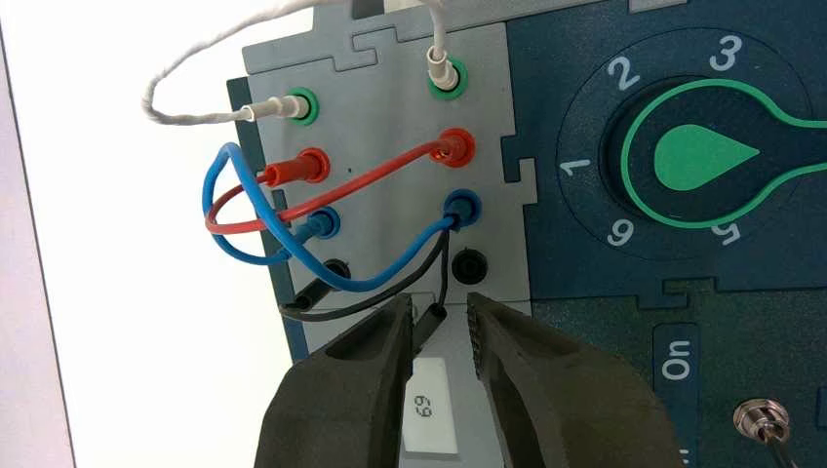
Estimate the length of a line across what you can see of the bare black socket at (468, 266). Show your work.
Physical size ≈ 1.4 cm
Opposite edges: (452, 266), (488, 266)
Apparent size = 488 - 452 = 36 px
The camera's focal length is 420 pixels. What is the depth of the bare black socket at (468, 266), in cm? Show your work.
Depth = focal length × physical size / apparent size = 420 × 1.4 / 36 = 16.3 cm
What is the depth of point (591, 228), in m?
0.148
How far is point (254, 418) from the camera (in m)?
0.325
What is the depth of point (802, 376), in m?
0.144
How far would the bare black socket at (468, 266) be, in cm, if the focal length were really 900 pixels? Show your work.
Depth = focal length × physical size / apparent size = 900 × 1.4 / 36 = 35.0 cm
